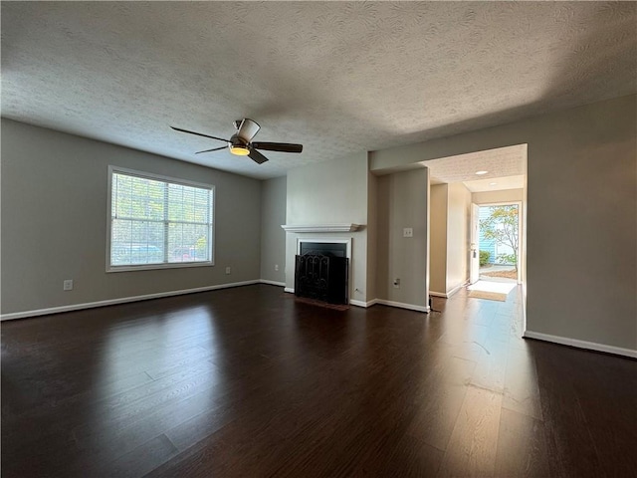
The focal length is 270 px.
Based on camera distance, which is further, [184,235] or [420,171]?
[184,235]

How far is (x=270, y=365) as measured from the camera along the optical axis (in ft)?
7.54

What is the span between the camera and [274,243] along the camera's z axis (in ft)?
20.8

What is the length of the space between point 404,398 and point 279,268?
15.3 feet

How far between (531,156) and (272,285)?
17.0ft

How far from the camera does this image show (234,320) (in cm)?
356

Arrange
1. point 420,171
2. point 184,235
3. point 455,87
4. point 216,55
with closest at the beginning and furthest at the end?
point 216,55 < point 455,87 < point 420,171 < point 184,235

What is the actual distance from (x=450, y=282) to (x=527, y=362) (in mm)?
3085

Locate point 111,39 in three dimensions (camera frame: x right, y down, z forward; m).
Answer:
(-1.49, -1.44, 1.93)

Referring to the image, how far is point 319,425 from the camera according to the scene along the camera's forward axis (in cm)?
158

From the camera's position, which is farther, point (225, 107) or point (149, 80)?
point (225, 107)

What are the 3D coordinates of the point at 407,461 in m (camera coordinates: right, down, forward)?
(0.44, 1.10, 1.32)

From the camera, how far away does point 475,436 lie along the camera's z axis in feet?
4.91

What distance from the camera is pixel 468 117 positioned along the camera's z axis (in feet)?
10.0

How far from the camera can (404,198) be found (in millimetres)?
4398

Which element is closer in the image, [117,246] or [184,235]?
[117,246]

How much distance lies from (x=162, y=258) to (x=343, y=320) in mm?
3506

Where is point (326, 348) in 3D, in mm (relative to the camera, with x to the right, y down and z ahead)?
(85, 1099, 2693)

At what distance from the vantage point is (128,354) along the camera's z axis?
2.47 metres

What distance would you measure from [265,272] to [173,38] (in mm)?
5125

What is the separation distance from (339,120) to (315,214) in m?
2.07

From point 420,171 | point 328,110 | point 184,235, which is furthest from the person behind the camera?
point 184,235

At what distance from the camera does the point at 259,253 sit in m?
6.57
